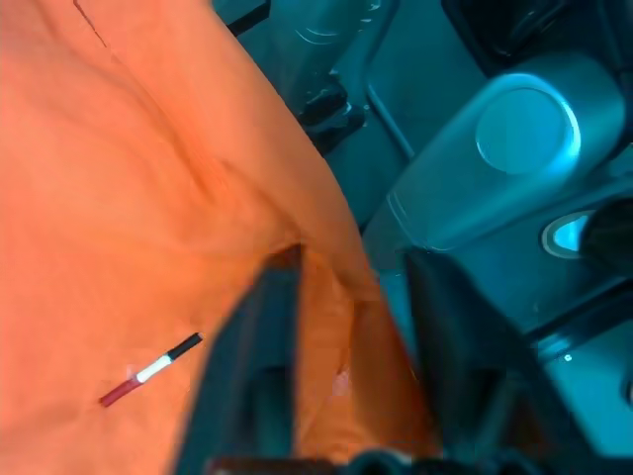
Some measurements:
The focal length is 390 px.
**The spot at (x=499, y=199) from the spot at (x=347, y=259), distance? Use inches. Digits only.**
7.9

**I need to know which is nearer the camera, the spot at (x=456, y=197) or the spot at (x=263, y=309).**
spot at (x=263, y=309)

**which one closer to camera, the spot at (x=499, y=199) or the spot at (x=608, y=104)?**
spot at (x=608, y=104)

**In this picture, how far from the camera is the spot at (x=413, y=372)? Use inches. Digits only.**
3.4

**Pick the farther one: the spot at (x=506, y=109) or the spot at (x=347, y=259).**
spot at (x=506, y=109)

